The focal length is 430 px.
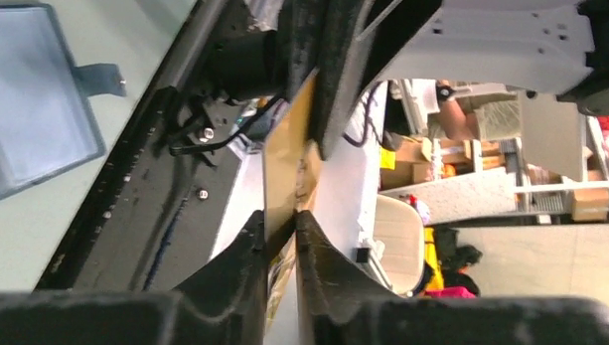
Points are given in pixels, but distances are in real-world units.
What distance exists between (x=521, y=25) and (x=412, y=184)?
372.1cm

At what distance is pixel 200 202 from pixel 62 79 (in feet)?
0.53

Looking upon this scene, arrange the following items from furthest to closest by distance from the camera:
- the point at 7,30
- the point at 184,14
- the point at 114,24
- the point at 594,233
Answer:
the point at 594,233, the point at 184,14, the point at 114,24, the point at 7,30

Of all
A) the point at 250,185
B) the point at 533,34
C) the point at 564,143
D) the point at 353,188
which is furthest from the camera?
the point at 564,143

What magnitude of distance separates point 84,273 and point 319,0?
24.9 centimetres

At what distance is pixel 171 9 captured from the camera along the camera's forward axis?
0.38 meters

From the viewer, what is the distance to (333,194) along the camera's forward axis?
2.337 feet

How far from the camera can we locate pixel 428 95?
138.4 cm

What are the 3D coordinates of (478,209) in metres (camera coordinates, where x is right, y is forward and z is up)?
(1.654, 4.151, -0.349)

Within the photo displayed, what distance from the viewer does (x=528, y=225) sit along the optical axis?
13.360 feet

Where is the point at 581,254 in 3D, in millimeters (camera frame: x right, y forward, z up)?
(2501, 3954, -735)

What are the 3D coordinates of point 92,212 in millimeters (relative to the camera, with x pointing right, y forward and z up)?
(-147, 289, -27)

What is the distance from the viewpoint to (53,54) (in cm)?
26.6

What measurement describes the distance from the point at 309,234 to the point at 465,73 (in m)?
0.30

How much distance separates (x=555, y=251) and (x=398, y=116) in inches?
134.08

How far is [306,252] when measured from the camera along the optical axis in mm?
103

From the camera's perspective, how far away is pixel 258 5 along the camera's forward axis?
0.53 meters

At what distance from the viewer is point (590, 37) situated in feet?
1.16

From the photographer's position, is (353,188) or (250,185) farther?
(353,188)

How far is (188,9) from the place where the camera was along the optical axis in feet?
1.32

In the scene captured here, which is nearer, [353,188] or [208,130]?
[208,130]

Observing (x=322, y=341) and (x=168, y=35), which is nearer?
(x=322, y=341)

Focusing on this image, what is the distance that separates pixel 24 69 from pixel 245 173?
0.25 m
